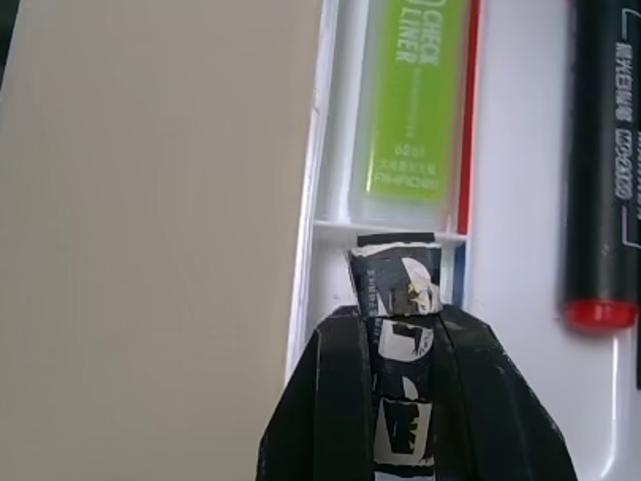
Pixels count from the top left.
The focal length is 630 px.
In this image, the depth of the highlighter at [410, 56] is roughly 15.3 centimetres.
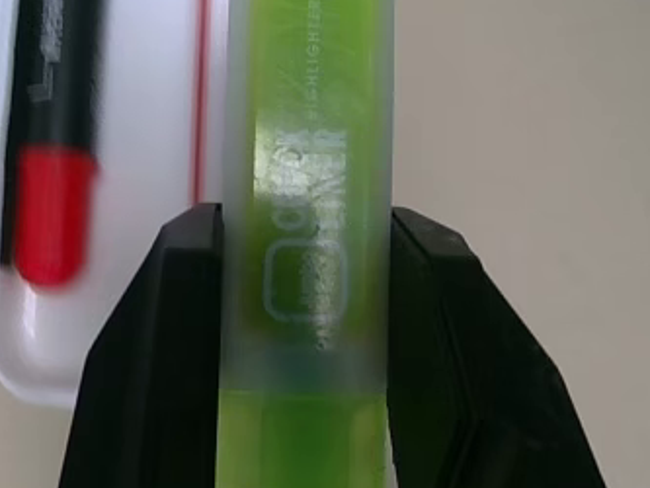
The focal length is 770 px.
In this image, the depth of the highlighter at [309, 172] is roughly 11.3 centimetres.
